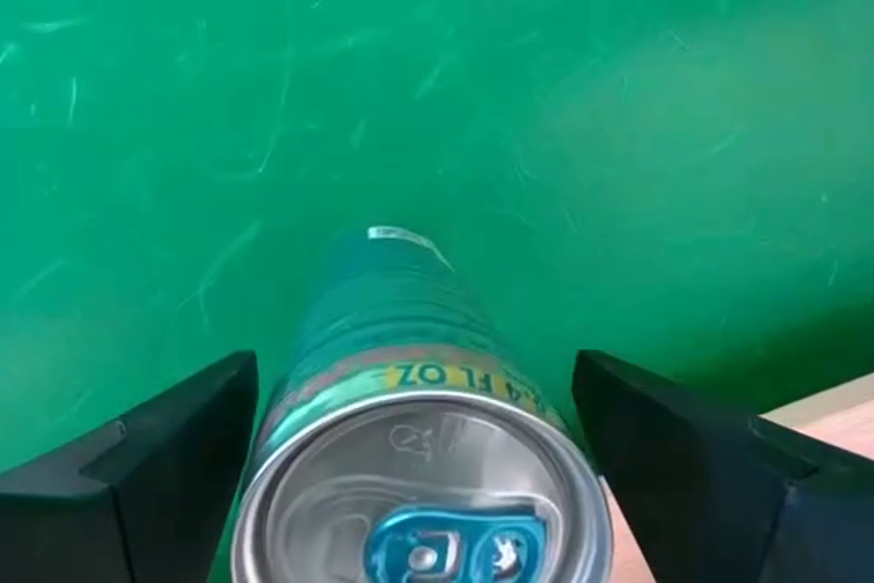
how far should the hand go to the side and up or down to be in front of the slim blue-and-silver can at (415,347)
Use cm. Use a full sentence.
=> Aligning the claw with the slim blue-and-silver can at (415,347) in the end effector's frame takes 0.5cm left and 1.6cm up.
Range to the slim blue-and-silver can at (415,347), in cm? Use a full sentence.
=> The slim blue-and-silver can at (415,347) lies at roughly 8.9cm from the camera.
